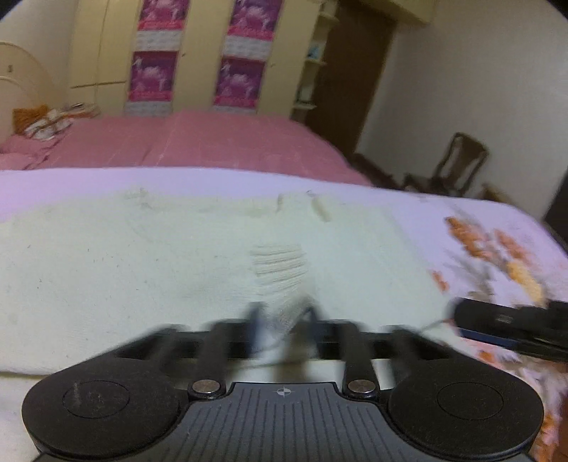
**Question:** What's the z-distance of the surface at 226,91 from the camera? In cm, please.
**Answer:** roughly 198.7 centimetres

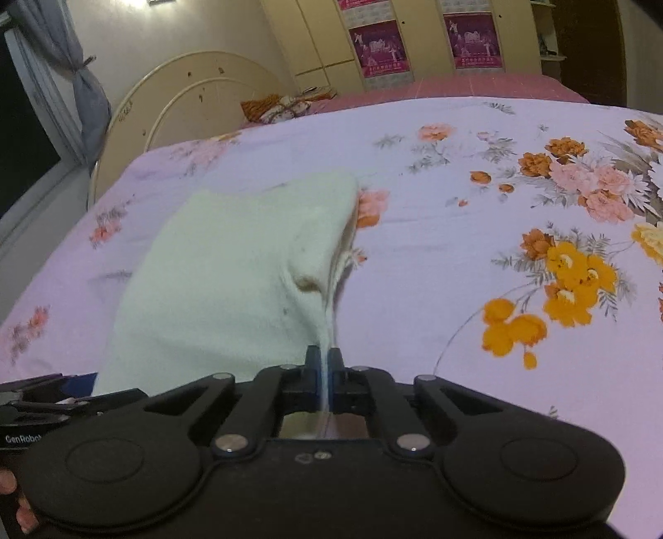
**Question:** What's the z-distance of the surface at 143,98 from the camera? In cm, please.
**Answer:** roughly 106.5 centimetres

